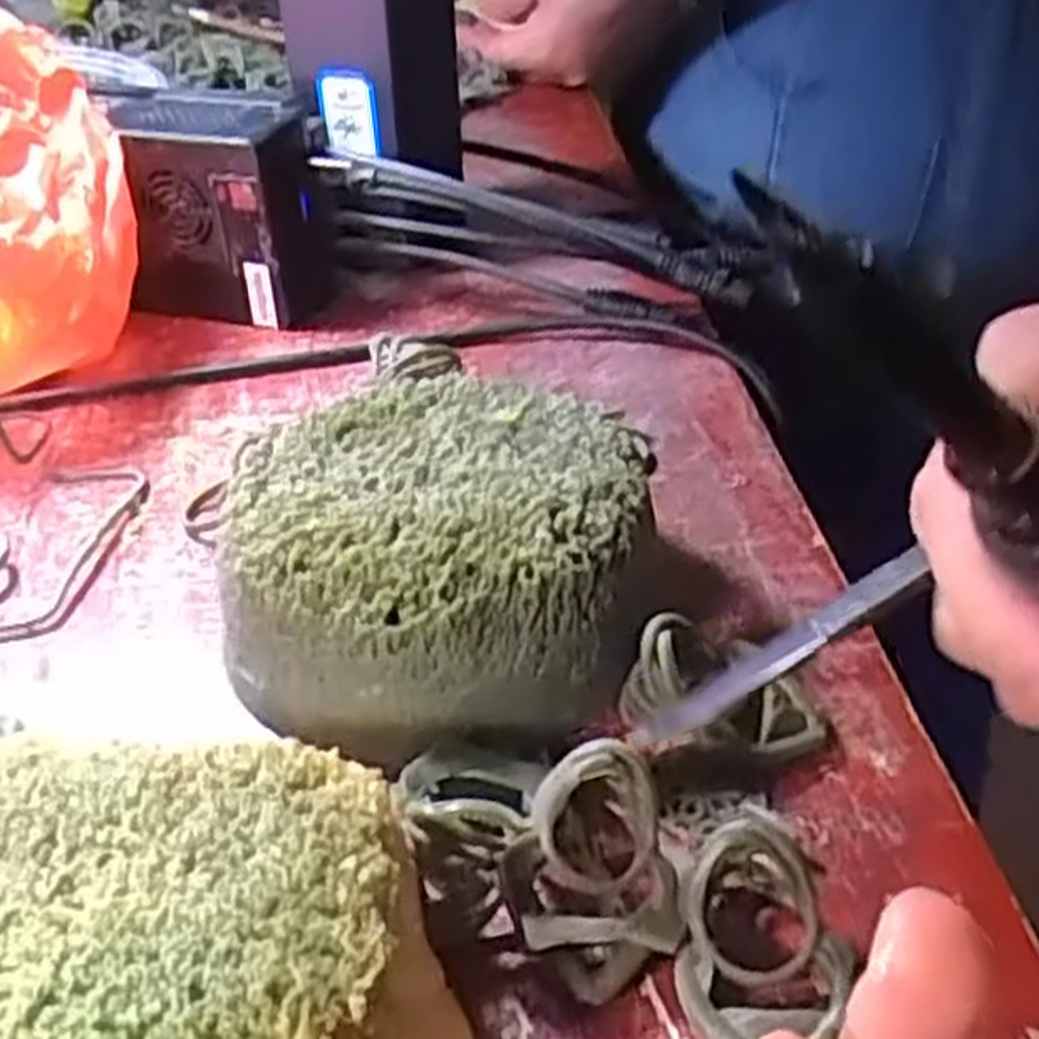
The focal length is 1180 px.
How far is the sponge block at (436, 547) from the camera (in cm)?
29.6
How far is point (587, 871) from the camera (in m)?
0.205
